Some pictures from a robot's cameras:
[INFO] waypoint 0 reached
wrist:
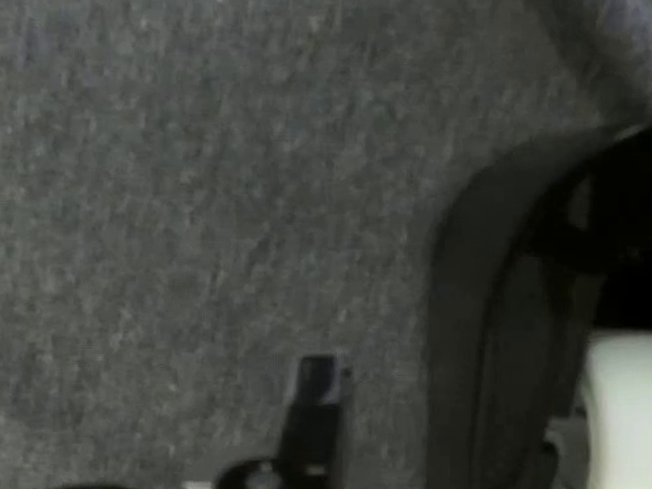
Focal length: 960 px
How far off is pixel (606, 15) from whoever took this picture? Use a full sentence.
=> Measured from the camera, pixel (606, 15) is 7.9 inches away.
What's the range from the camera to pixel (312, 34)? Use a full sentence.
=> Along the camera's viewing axis, pixel (312, 34) is 7.9 inches out.
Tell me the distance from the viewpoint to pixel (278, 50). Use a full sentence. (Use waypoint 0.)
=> The camera is separated from pixel (278, 50) by 8.0 inches.
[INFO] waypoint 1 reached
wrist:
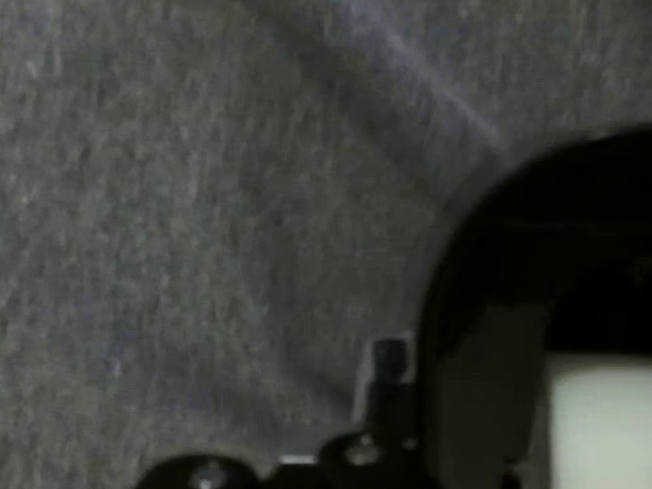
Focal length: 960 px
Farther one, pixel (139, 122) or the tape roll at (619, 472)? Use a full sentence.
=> Out of pixel (139, 122) and the tape roll at (619, 472), the one further from the camera is pixel (139, 122).
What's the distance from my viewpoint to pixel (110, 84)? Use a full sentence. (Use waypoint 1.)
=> The camera sees pixel (110, 84) at a depth of 7.9 inches.
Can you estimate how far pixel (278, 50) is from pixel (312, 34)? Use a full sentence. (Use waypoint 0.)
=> The estimated distance from pixel (278, 50) to pixel (312, 34) is 0.3 inches.
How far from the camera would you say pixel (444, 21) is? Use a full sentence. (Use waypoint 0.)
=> From where the picture was taken, pixel (444, 21) is about 7.9 inches away.
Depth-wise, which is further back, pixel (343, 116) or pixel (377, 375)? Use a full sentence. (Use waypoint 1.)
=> Comparing pixel (343, 116) with pixel (377, 375), the object at greater depth is pixel (343, 116).
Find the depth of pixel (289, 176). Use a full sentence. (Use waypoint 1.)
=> Pixel (289, 176) appears at a camera distance of 8.0 inches.
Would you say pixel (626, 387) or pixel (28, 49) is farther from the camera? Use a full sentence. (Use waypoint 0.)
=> Of pixel (626, 387) and pixel (28, 49), the more distant from the viewpoint is pixel (28, 49).
